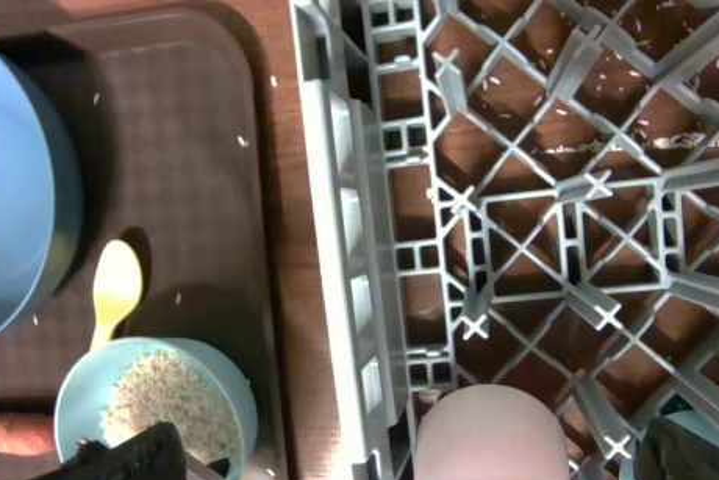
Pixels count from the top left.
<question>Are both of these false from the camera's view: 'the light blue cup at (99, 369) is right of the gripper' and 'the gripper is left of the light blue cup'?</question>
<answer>yes</answer>
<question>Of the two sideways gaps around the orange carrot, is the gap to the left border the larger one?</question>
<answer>no</answer>
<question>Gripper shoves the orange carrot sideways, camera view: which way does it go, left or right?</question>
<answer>left</answer>
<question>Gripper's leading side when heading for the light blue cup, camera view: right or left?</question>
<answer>left</answer>
